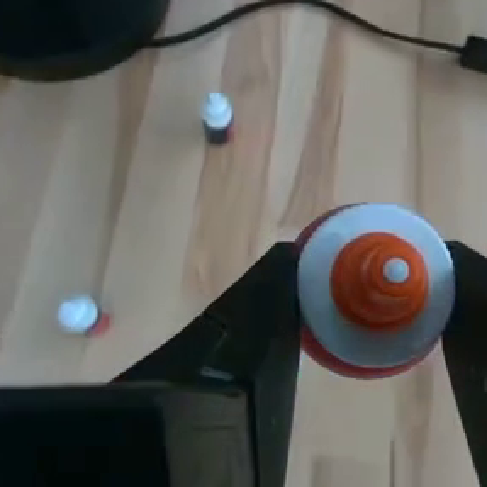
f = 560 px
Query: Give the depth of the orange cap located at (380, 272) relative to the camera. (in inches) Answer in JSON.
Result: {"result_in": 3.3}
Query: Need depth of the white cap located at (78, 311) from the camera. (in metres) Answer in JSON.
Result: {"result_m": 0.278}
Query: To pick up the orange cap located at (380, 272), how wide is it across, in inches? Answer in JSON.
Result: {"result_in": 0.6}
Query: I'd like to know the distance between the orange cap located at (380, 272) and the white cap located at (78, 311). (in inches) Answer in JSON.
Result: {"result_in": 9.5}
